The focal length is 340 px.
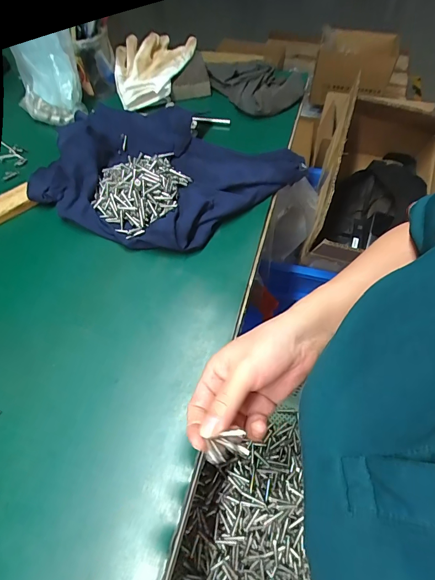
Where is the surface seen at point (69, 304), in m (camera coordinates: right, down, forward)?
(-0.166, 0.016, 0.380)

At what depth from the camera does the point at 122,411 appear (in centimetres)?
31.9

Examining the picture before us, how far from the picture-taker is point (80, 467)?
0.29 meters

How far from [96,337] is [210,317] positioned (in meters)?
0.12

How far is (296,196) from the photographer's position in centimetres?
69.9

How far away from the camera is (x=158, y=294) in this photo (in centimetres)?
38.0

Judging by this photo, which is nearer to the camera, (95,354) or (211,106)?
(95,354)

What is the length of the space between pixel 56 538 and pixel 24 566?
0.089ft

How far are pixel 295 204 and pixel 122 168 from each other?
0.38 m

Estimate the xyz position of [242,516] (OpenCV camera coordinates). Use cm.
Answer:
(2.7, 24.1, 36.1)

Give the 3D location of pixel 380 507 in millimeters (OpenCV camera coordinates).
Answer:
(78, 104, 161)

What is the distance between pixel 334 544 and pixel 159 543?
156 millimetres

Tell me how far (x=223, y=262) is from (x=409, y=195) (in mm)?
556

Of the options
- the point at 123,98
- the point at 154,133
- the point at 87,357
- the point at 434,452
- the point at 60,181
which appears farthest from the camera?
the point at 123,98

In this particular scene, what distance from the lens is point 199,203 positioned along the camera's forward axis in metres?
0.41

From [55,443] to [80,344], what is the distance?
0.10 metres

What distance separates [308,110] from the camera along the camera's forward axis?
141.5cm

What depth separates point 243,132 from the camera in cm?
59.7

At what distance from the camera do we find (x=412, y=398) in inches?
6.71

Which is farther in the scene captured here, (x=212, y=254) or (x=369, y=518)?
(x=212, y=254)

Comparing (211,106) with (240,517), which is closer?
(240,517)

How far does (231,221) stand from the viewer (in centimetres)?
42.6

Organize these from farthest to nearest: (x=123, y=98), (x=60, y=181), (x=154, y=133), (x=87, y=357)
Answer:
(x=123, y=98), (x=154, y=133), (x=60, y=181), (x=87, y=357)
